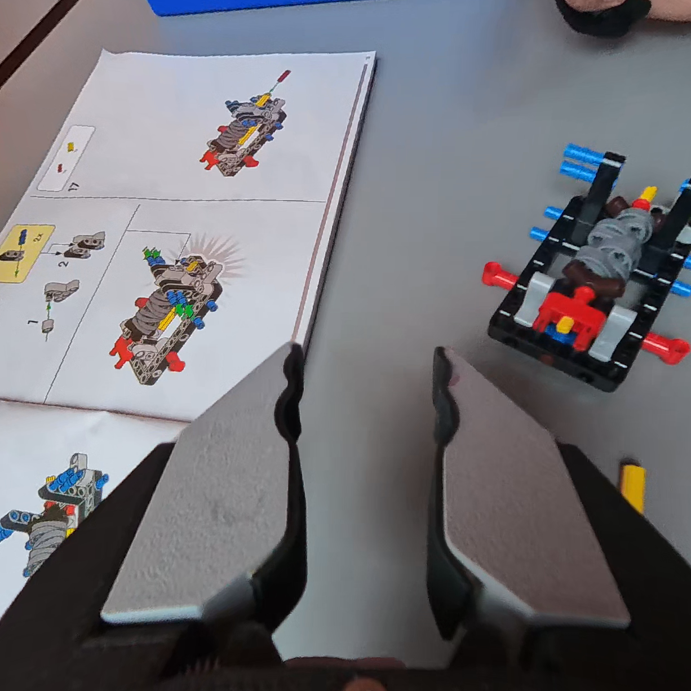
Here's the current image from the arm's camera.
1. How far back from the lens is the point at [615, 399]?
about 17.3 centimeters
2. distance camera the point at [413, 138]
about 27.1 centimeters
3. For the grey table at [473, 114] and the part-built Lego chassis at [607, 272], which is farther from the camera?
the grey table
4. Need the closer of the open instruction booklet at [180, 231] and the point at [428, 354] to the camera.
the point at [428, 354]
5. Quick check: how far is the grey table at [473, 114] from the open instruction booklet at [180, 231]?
about 17.8 centimeters
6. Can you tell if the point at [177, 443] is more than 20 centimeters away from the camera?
nope
